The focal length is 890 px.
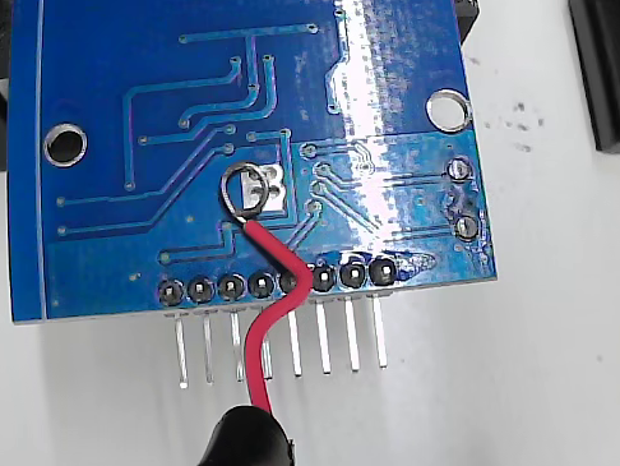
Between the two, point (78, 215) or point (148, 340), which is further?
point (148, 340)

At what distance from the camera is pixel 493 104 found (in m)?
0.24

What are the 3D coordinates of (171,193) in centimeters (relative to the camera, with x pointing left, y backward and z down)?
(2.4, -15.0, -0.7)

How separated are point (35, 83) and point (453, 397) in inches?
5.24

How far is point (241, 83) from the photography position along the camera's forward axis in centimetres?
15.5

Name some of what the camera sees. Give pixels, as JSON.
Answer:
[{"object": "thin ring terminal", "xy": [241, 189]}]

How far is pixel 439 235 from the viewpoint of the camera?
15.1cm

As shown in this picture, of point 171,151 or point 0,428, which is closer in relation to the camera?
point 171,151

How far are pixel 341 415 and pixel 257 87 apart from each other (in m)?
0.10

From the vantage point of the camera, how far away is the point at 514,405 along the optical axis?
22.4cm

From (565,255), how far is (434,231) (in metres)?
0.10

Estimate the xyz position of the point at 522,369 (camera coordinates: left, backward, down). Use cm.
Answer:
(-5.6, -22.6, 3.6)

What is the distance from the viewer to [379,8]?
0.16m

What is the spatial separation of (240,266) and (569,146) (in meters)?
0.13

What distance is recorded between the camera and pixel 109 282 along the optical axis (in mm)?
146

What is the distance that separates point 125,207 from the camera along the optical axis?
0.488 feet

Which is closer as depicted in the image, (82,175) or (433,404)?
(82,175)

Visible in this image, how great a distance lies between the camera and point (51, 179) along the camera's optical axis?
0.15 meters
